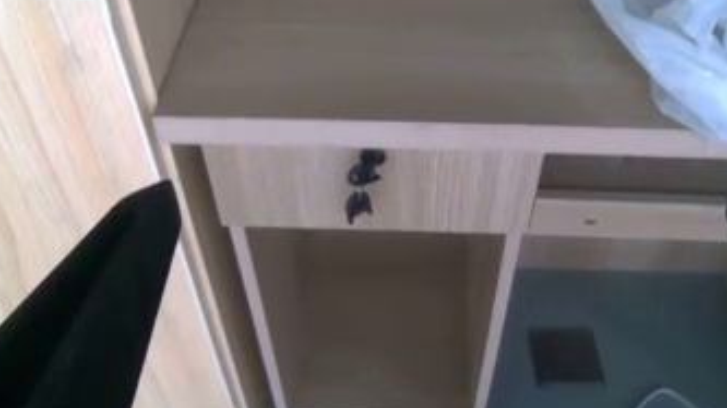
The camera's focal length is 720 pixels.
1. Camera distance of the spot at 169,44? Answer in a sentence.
Along the camera's viewing axis, the spot at 169,44 is 58.7 centimeters out.
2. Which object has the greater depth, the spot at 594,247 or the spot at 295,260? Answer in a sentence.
In this photo, of the spot at 594,247 and the spot at 295,260, the more distant one is the spot at 594,247.
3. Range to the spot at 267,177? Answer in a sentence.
The range from the camera to the spot at 267,177 is 60.1 centimeters.
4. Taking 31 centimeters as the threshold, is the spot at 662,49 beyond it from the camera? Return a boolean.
true
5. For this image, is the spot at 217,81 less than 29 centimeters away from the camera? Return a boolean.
false
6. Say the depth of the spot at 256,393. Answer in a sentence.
The spot at 256,393 has a depth from the camera of 92.1 centimeters.
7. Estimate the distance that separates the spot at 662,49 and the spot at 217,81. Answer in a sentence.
The real-world distance between the spot at 662,49 and the spot at 217,81 is approximately 34.3 centimeters.
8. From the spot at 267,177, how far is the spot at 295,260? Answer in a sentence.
The spot at 295,260 lies at a distance from the spot at 267,177 of about 36.2 centimeters.
